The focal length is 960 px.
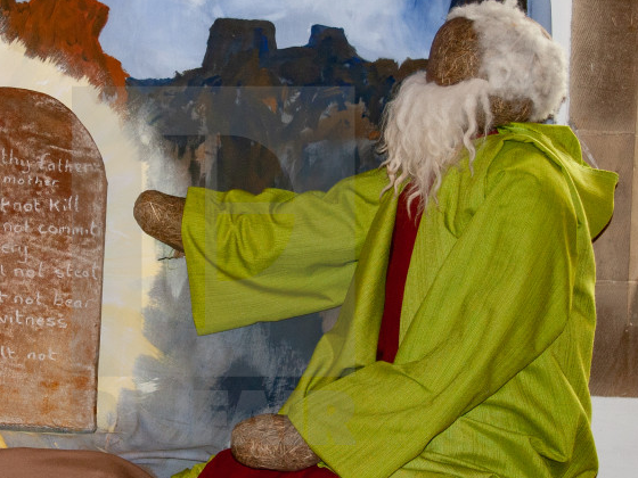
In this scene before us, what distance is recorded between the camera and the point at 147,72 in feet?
8.64

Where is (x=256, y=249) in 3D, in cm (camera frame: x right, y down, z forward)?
(-16, 3, 252)

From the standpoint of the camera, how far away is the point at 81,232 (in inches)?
102

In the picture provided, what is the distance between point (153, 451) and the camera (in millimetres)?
2666

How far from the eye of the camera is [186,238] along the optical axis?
2.52 metres

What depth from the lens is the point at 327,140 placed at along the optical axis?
2.74 meters

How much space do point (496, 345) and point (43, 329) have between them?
1218mm

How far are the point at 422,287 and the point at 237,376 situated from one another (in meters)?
0.71

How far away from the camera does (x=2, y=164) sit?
256 centimetres

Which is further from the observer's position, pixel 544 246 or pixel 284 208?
pixel 284 208

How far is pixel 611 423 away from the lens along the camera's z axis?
3.05 m

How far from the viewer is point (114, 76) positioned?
2615mm

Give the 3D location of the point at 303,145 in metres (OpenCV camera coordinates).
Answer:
(-0.05, -0.27, 2.73)

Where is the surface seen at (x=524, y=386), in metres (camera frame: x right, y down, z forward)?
(0.46, 0.33, 2.25)

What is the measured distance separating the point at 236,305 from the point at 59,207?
0.56 metres

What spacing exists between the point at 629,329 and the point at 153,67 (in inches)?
63.9

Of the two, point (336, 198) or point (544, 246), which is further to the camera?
point (336, 198)

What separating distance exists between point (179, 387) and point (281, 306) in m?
0.38

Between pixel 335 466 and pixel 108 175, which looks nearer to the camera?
pixel 335 466

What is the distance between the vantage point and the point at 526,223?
2119 millimetres

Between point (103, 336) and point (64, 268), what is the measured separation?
22 centimetres
